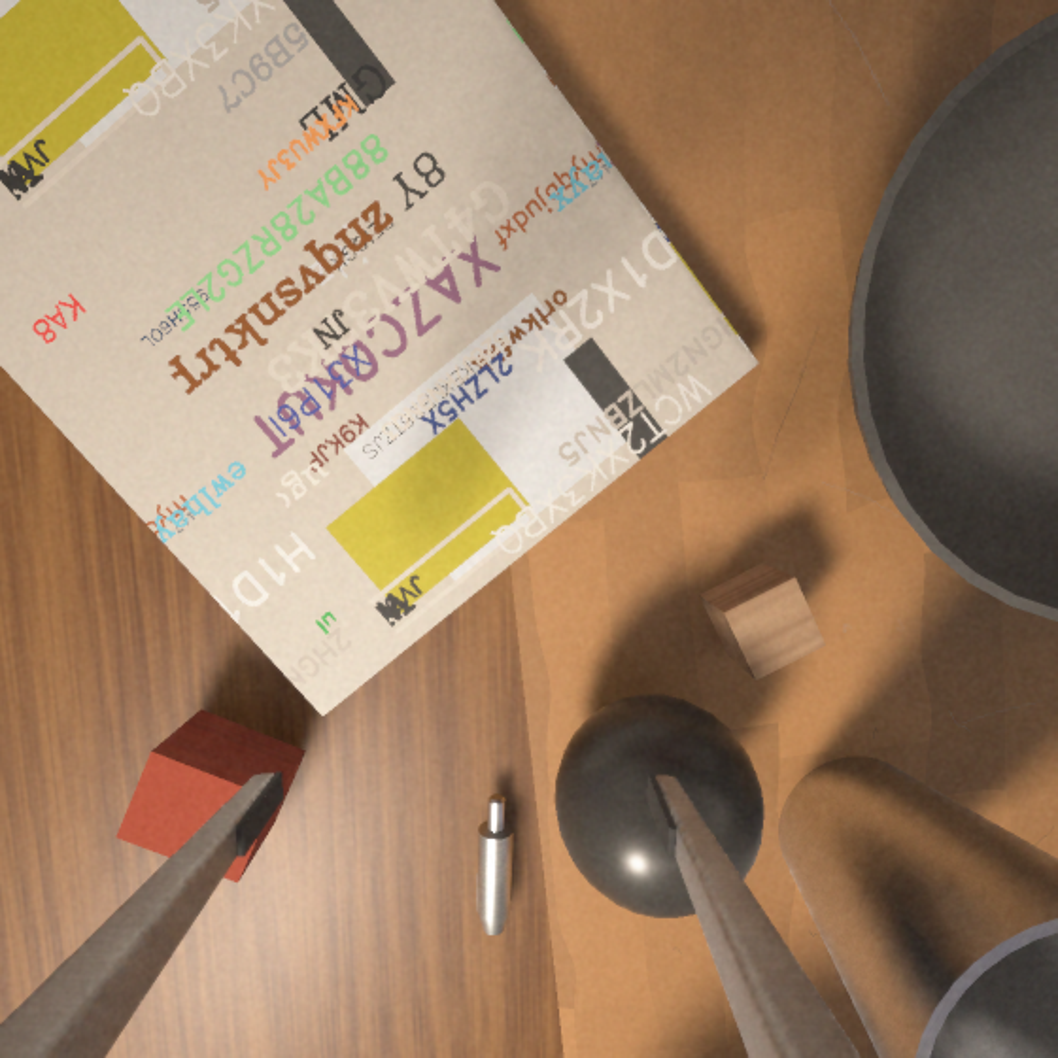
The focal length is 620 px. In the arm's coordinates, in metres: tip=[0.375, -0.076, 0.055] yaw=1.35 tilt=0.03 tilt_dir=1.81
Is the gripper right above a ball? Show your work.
Ball: pixel (618, 792)
Going straight down, the gripper lands at: (478, 673)
Offset right in the picture: about 0.037 m
Offset up in the picture: about -0.012 m
Picture right, in the arm's axes = (cos(yaw), sin(yaw)) = (cos(1.35), sin(1.35)) = (0.219, 0.976)
Picture up, in the arm's axes = (-sin(yaw), cos(yaw)) = (-0.976, 0.219)
Move = offset right * picture right + offset up * picture up = 0.037 * (0.219, 0.976) + (-0.012) * (-0.976, 0.219) = (0.020, 0.033) m
Target = tip + move = (0.375, -0.076) + (0.020, 0.033) = (0.395, -0.043) m
Distance to move = sqrt(0.020^2 + 0.033^2) = 0.039 m
Lined up (within 0.02 m)? 0.039 >= 0.02, so no
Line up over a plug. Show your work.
Plug: pixel (494, 868)
Going straight down, the gripper lands at: (478, 673)
Offset right in the picture: about 0.006 m
Offset up in the picture: about -0.059 m
Picture right, in the arm's axes = (cos(yaw), sin(yaw)) = (cos(1.35), sin(1.35)) = (0.219, 0.976)
Picture up, in the arm's axes = (-sin(yaw), cos(yaw)) = (-0.976, 0.219)
Move = offset right * picture right + offset up * picture up = 0.006 * (0.219, 0.976) + (-0.059) * (-0.976, 0.219) = (0.059, -0.007) m
Target = tip + move = (0.375, -0.076) + (0.059, -0.007) = (0.434, -0.083) m
Distance to move = sqrt(0.059^2 + (-0.007)^2) = 0.059 m
Lined up already (within 0.02 m)? 0.059 >= 0.02, so no
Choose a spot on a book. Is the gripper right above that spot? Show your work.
Book: pixel (333, 301)
Going straight down, the gripper lands at: (478, 673)
Offset right in the picture: about -0.040 m
Offset up in the picture: about 0.111 m
Picture right, in the arm's axes = (cos(yaw), sin(yaw)) = (cos(1.35), sin(1.35)) = (0.219, 0.976)
Picture up, in the arm's axes = (-sin(yaw), cos(yaw)) = (-0.976, 0.219)
Move = offset right * picture right + offset up * picture up = -0.040 * (0.219, 0.976) + 0.111 * (-0.976, 0.219) = (-0.117, -0.015) m
Target = tip + move = (0.375, -0.076) + (-0.117, -0.015) = (0.258, -0.091) m
Distance to move = sqrt((-0.117)^2 + (-0.015)^2) = 0.118 m
Lined up (within 0.02 m)? 0.118 >= 0.02, so no
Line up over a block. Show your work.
Block: pixel (203, 783)
Going straight down, the gripper lands at: (478, 673)
Offset right in the picture: about -0.074 m
Offset up in the picture: about -0.022 m
Picture right, in the arm's axes = (cos(yaw), sin(yaw)) = (cos(1.35), sin(1.35)) = (0.219, 0.976)
Picture up, in the arm's axes = (-sin(yaw), cos(yaw)) = (-0.976, 0.219)
Move = offset right * picture right + offset up * picture up = -0.074 * (0.219, 0.976) + (-0.022) * (-0.976, 0.219) = (0.005, -0.077) m
Target = tip + move = (0.375, -0.076) + (0.005, -0.077) = (0.380, -0.153) m
Distance to move = sqrt(0.005^2 + (-0.077)^2) = 0.077 m
Lined up already (within 0.02 m)? 0.077 >= 0.02, so no
